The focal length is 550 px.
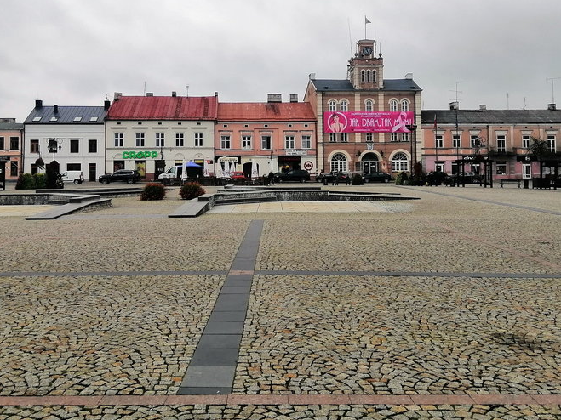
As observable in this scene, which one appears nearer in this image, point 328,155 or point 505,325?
point 505,325

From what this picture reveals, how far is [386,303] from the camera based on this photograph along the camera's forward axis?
214 inches

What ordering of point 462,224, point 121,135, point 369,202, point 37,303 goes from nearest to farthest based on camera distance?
point 37,303, point 462,224, point 369,202, point 121,135

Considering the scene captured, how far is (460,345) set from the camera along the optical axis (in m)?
4.13

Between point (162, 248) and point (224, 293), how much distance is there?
12.5 feet

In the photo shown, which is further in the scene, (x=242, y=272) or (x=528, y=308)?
(x=242, y=272)

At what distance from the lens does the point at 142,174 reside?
6074cm

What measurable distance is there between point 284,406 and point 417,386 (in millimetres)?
867

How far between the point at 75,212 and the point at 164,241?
857 centimetres

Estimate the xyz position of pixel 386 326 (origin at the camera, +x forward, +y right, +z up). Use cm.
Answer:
(464, 91, -99)

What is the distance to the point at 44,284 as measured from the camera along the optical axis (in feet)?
21.1

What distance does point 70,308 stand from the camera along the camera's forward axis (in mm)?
5307

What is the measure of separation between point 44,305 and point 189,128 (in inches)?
2350

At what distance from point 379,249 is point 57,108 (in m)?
63.4

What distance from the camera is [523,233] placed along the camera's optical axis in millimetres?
11329

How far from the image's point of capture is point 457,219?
14504 mm

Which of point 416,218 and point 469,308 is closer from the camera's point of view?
point 469,308

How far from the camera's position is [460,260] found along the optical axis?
26.2ft

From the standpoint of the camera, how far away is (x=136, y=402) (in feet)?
10.3

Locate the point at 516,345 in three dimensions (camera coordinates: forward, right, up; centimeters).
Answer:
(413, 179, -103)

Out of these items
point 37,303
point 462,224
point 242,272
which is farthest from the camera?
point 462,224

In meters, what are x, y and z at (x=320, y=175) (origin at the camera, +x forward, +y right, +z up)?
(57.23, 4.19, 3.61)

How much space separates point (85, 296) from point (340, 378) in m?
3.40
